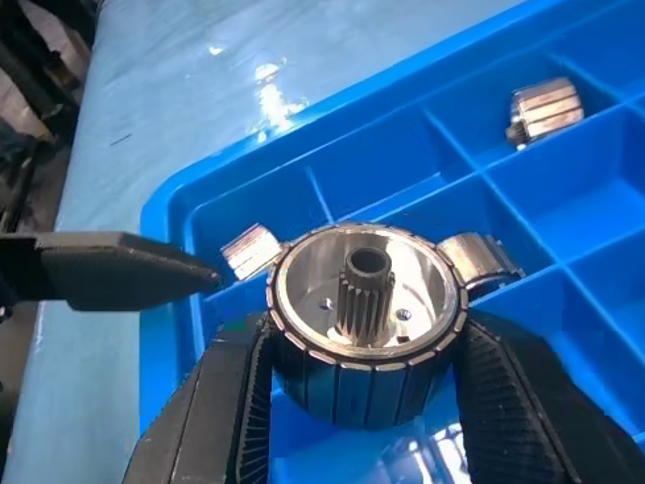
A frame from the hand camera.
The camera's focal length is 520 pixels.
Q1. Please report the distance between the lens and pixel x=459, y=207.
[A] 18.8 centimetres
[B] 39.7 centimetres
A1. [A] 18.8 centimetres

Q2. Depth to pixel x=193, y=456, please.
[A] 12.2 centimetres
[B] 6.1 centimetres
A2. [B] 6.1 centimetres

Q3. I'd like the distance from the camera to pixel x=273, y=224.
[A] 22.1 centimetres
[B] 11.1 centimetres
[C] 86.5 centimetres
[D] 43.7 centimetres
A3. [A] 22.1 centimetres

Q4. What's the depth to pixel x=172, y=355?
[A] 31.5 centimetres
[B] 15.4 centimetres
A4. [B] 15.4 centimetres

